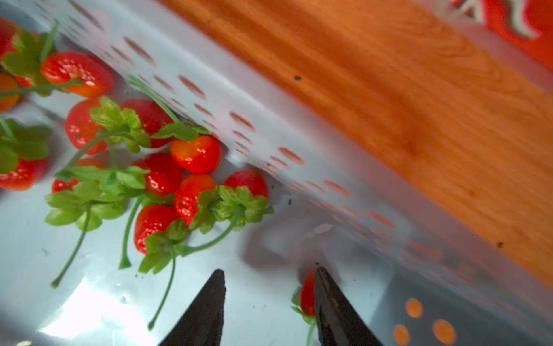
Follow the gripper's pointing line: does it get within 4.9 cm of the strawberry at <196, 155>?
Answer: no
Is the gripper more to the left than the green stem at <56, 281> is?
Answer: no
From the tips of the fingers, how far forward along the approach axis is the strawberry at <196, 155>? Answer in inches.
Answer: 1.2 in
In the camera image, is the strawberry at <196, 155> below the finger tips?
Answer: no
